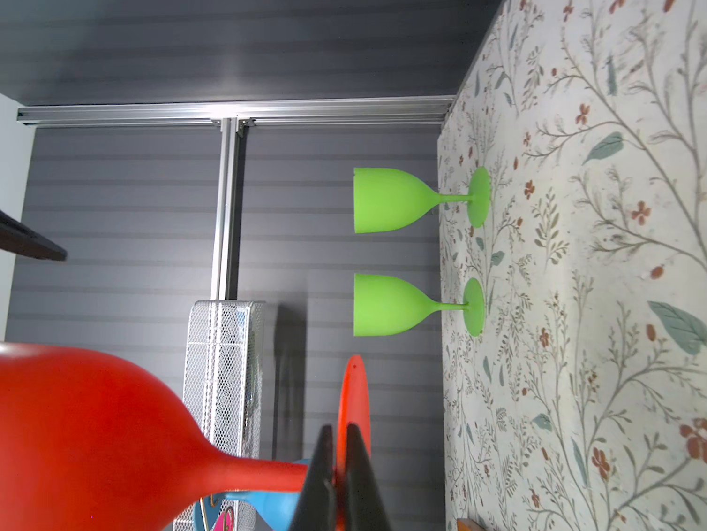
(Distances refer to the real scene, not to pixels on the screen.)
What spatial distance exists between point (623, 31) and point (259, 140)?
635 mm

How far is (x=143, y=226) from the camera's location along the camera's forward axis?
2.214ft

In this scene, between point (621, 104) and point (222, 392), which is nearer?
point (621, 104)

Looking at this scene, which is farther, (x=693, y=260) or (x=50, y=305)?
(x=50, y=305)

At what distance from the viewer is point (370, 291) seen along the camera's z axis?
0.420m

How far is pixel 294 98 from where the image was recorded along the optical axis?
65.1 cm

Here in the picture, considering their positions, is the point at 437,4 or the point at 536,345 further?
the point at 437,4

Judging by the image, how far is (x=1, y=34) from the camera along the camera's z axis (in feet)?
1.592

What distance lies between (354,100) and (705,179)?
0.602 m

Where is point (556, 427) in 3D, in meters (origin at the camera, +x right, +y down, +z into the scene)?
(0.162, 0.121, 0.263)

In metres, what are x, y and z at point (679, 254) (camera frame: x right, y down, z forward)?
(0.162, -0.005, 0.166)

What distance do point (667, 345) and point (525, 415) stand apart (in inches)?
6.51

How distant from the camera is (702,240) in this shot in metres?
0.156

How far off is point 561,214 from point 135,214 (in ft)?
2.553

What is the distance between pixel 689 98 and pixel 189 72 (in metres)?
0.679

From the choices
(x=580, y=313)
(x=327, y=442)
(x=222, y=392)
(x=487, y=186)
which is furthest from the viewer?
(x=222, y=392)

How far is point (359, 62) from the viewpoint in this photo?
552 millimetres

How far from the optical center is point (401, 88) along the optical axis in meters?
0.622

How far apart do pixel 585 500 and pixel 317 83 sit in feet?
2.153

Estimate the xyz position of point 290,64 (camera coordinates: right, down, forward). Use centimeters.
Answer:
(-11.4, -33.5, 55.3)

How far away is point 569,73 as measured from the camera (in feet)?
0.811

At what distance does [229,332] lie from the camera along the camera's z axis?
537 mm

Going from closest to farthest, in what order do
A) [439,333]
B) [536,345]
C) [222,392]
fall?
[536,345]
[222,392]
[439,333]
